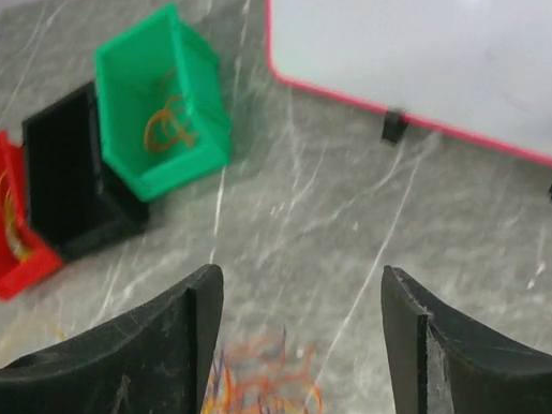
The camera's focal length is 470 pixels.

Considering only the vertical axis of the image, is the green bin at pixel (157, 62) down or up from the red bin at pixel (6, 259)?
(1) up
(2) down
1
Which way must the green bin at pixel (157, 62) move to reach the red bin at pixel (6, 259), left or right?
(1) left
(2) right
1
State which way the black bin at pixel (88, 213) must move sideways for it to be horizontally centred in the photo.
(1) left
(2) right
2
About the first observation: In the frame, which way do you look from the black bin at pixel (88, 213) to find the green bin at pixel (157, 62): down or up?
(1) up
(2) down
1
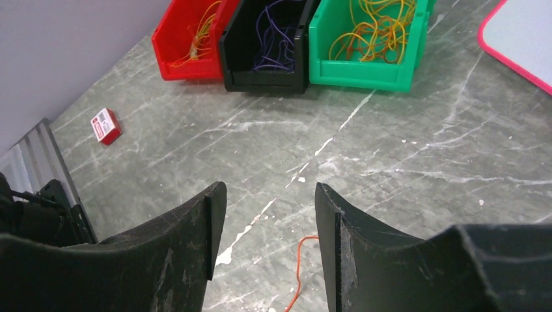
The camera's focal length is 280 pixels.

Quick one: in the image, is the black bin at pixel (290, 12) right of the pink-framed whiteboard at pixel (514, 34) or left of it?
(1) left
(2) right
1
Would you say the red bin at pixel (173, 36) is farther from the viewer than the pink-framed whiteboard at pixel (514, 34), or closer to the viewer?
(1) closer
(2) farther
2
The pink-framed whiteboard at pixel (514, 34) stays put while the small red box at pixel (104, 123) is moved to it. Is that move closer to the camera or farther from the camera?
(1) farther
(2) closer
2
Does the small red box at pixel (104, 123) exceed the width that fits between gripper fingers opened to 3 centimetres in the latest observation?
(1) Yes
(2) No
1
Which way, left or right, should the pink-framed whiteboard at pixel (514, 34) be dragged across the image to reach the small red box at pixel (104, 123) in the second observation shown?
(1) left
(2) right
1
